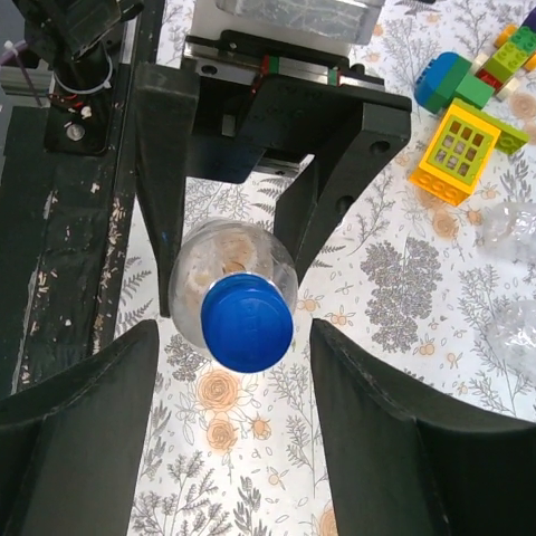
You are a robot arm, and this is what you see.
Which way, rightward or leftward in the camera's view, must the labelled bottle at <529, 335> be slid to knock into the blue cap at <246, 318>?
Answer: leftward
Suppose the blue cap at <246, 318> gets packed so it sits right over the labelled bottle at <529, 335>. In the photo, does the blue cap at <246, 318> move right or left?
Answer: right
